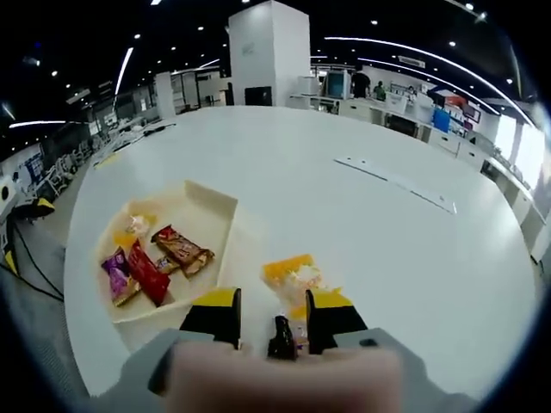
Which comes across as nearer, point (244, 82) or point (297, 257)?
point (297, 257)

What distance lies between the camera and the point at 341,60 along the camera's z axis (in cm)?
422.7

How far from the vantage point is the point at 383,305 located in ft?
0.436

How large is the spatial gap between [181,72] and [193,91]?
950mm

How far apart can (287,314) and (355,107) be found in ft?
7.559

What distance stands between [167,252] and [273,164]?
25.8 cm

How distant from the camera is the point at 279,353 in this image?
108 millimetres

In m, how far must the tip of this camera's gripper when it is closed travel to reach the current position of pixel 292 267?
0.035

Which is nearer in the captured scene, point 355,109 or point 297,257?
point 297,257

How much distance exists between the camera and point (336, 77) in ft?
5.594

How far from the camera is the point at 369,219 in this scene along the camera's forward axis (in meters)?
0.225

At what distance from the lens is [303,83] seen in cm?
205.8

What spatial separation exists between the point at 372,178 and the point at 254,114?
2.524 ft

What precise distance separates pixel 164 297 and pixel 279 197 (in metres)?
0.202

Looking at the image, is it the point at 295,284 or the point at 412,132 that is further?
the point at 412,132

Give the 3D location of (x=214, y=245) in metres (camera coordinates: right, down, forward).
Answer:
(-0.065, 0.039, 0.192)

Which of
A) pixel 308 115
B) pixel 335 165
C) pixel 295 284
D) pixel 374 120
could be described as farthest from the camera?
pixel 374 120

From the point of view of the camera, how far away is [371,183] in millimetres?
296

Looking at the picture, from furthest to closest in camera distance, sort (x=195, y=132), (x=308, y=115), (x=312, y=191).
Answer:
1. (x=308, y=115)
2. (x=195, y=132)
3. (x=312, y=191)

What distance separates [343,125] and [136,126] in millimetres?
1438

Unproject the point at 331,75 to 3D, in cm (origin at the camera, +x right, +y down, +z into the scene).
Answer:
(73.7, -171.6, 175.1)

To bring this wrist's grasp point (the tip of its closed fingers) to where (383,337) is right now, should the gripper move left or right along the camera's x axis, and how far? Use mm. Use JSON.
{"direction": "right", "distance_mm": 31}

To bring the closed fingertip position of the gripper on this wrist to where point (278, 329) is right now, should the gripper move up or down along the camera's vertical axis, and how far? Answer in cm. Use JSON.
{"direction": "down", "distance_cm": 3.8}

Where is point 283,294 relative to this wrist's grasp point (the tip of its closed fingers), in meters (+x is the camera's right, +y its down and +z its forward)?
(-0.003, 0.019, 0.020)

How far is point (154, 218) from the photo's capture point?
0.227m

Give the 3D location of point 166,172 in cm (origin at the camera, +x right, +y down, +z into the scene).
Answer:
(-25.0, -8.9, 36.6)

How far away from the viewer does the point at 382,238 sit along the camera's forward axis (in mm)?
197
